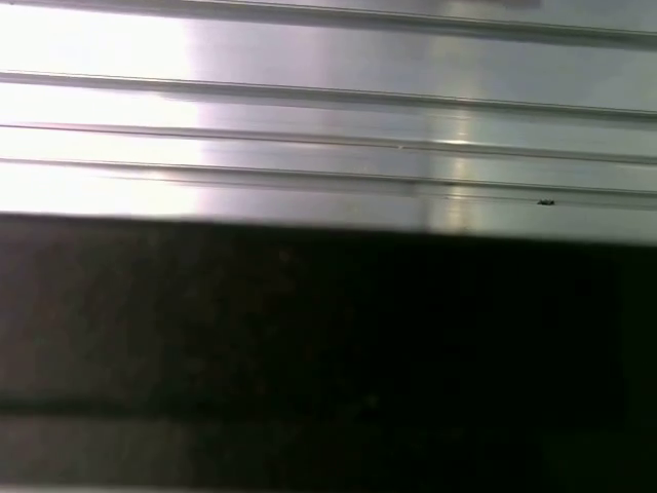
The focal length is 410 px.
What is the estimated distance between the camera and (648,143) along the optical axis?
0.676ft

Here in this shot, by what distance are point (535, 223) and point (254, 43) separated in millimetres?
164

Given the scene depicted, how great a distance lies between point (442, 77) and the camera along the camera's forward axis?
197mm

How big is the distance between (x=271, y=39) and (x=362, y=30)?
4.4 cm

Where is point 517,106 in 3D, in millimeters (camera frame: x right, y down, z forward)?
(94, -71, 199)

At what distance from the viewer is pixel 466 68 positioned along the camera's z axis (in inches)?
7.76

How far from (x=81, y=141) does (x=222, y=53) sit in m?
0.078

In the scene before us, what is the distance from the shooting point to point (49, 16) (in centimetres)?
18.8

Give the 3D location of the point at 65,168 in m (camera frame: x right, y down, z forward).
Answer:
(-0.124, -0.039, 0.191)

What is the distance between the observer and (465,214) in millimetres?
202

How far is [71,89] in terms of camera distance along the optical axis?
190 millimetres

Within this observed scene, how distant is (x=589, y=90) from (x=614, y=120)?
20 mm

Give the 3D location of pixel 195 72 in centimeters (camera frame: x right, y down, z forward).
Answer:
(-6.2, -8.4, 19.1)

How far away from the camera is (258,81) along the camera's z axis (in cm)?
19.2

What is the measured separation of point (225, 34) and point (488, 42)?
0.127m

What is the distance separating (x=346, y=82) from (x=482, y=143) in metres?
0.073

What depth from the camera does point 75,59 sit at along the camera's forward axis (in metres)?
0.189

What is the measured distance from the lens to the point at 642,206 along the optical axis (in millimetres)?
208
